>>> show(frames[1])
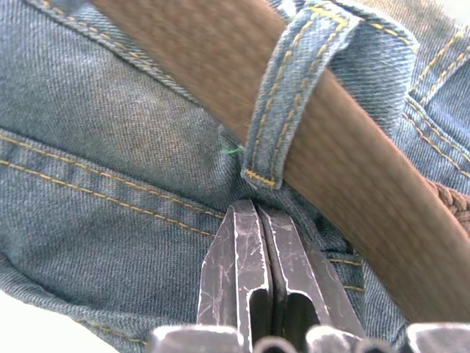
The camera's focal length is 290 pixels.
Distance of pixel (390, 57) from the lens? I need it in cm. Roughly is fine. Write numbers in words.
Ten centimetres.
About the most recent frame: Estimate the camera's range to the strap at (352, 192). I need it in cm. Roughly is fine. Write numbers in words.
Eight centimetres.
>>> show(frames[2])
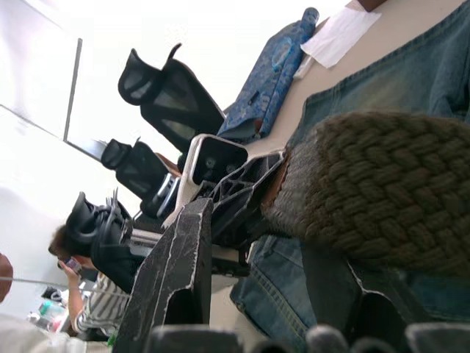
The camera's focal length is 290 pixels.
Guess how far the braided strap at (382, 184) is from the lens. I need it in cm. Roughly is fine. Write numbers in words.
Six centimetres.
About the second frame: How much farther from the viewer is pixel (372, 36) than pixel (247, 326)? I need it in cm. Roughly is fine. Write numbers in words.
Twelve centimetres.
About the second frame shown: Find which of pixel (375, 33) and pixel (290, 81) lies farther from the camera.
Pixel (290, 81).
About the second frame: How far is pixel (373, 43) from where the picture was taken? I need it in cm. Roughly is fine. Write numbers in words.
Forty-five centimetres.
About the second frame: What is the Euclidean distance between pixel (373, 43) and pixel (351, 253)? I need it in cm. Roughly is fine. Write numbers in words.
Forty-nine centimetres.
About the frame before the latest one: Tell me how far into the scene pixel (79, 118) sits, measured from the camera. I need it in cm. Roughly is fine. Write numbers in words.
Eight centimetres.
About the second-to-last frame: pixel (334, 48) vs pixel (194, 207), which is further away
Pixel (194, 207).
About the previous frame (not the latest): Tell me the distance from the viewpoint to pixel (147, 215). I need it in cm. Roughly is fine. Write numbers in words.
Nine centimetres.
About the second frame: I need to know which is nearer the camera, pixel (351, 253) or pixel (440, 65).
Pixel (351, 253).
